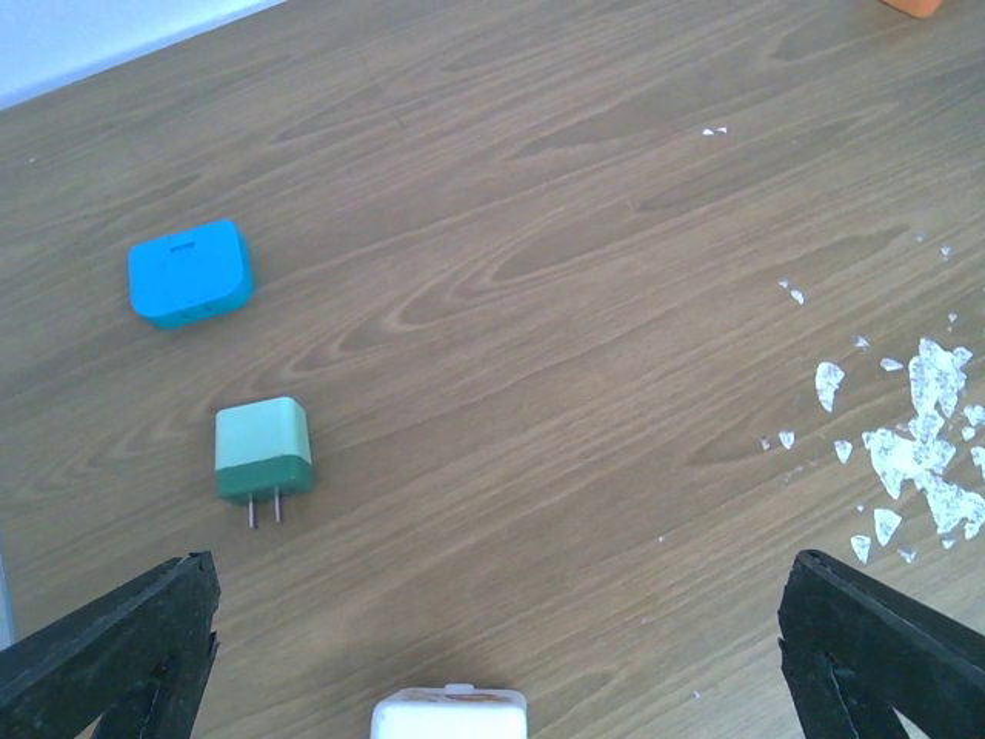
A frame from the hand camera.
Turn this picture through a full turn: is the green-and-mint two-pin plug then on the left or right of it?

left

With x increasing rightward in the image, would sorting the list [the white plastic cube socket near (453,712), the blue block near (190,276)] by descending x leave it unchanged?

yes

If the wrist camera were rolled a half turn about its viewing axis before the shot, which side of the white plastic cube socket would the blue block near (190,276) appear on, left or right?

right

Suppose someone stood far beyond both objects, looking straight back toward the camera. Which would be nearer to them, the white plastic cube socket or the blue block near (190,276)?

the blue block

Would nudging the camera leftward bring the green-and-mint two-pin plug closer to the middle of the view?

yes

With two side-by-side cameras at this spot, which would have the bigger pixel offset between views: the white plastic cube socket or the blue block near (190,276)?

the white plastic cube socket

